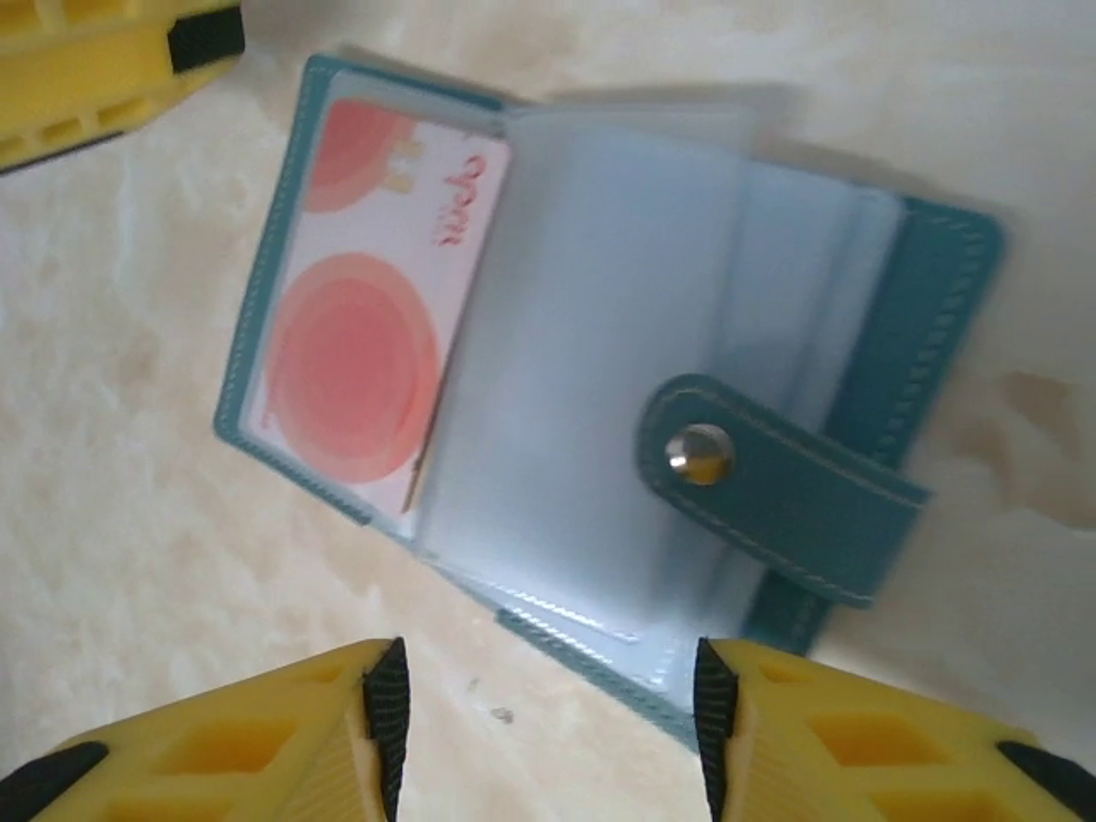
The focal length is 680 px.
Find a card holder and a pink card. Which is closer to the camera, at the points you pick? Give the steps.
Card holder: pixel (934, 326), depth: about 10.6 cm
Pink card: pixel (351, 334), depth: about 16.0 cm
Compare the depths: 10.6 < 16.0
Closer to the camera: card holder
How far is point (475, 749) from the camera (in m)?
0.155
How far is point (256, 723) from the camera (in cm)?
7.0
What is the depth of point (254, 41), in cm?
19.1
